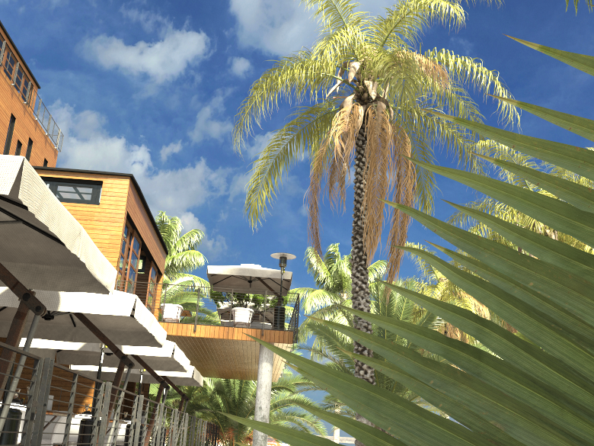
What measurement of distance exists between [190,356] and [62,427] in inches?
527

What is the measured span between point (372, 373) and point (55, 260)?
9.47m

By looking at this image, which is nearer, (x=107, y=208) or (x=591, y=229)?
(x=591, y=229)

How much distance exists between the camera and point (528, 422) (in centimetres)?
41

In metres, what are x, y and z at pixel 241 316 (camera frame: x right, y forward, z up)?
(-1.53, 18.62, -2.57)

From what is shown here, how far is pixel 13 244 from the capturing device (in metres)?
5.34

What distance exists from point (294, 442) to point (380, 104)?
49.7 feet

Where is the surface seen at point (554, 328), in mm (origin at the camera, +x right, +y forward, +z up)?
(158, 417, -65)

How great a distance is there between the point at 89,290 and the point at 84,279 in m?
0.11

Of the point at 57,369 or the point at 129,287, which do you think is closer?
the point at 57,369

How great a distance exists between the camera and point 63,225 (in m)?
4.04

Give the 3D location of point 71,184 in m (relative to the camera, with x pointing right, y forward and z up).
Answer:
(-6.00, 17.93, 1.01)

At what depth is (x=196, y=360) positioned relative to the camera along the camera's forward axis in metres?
22.3

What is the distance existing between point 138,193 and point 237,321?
4.59 meters

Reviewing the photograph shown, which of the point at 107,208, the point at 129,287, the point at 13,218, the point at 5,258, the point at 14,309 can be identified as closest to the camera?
the point at 13,218

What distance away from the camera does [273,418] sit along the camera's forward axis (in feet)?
97.7

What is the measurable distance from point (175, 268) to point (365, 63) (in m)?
30.7

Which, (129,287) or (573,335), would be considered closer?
(573,335)

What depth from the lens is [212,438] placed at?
20.6 m

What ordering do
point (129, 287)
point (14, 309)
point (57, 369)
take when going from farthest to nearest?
point (129, 287)
point (57, 369)
point (14, 309)

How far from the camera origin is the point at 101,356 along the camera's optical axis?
9.08 m

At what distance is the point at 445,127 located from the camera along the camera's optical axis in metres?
16.1

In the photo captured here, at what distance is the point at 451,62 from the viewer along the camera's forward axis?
14684 millimetres
